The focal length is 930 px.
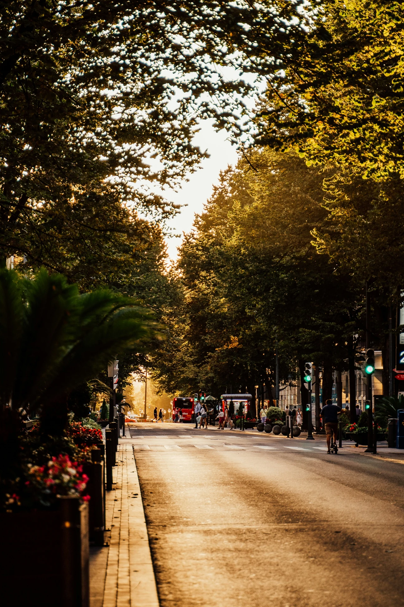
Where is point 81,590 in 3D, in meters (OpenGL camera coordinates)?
(-0.59, -1.40, -4.51)

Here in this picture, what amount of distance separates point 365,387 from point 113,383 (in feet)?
175

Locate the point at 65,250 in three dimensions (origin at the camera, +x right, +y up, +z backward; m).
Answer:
(-3.14, 1.22, -21.40)

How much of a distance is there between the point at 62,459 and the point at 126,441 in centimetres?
3225

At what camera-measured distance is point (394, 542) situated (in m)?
10.3

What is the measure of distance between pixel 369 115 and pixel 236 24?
9.08 feet

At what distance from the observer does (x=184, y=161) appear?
19038 millimetres

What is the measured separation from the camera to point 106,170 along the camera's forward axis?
799 inches

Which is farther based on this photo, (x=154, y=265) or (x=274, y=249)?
(x=154, y=265)

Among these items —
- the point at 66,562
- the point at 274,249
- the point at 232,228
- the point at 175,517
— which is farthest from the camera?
the point at 232,228

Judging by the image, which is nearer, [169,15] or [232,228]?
[169,15]

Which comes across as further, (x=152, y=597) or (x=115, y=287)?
(x=115, y=287)

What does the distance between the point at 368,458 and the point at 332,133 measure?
586 inches

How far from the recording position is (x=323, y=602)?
7223mm

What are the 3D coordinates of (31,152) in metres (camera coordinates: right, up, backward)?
(-3.40, 3.00, -18.49)

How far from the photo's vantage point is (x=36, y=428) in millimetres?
13802

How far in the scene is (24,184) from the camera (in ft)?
63.6

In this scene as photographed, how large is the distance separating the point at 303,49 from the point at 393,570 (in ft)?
24.1

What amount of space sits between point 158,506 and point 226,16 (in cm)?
709

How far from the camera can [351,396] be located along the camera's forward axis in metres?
46.4

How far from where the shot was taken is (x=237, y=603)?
721cm

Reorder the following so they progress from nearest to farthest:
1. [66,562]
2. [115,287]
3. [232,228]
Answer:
[66,562], [115,287], [232,228]

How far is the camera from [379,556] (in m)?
9.35
